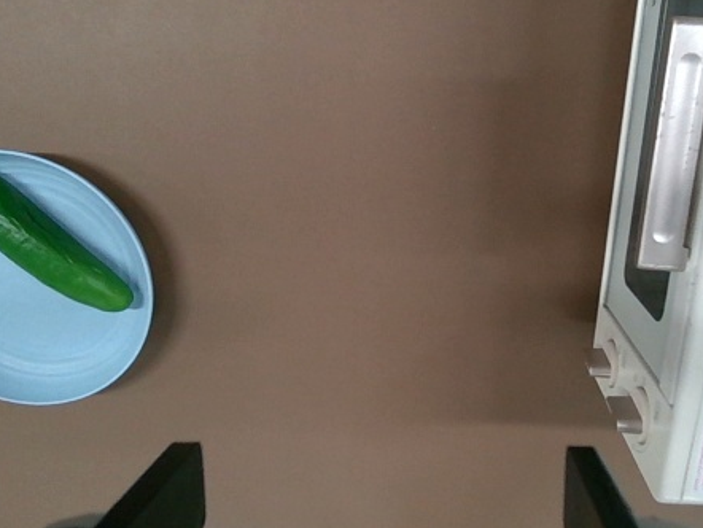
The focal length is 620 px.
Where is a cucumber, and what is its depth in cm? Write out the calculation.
Pixel: (40, 261)
Opposite edges: (21, 266), (56, 225)
Size in pixels = √((56 - 21)² + (266 - 225)²) = 54 px
Real size ≈ 4.2 cm
Depth = focal length · real size / size in pixels = 620 · 4.2 / 54 = 48.2 cm
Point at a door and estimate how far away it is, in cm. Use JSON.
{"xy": [667, 158], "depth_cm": 32.6}
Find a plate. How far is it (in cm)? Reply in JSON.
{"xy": [15, 339], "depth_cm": 55.1}
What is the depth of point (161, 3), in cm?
48.3
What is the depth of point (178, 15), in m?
0.486
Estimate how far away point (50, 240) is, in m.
0.500
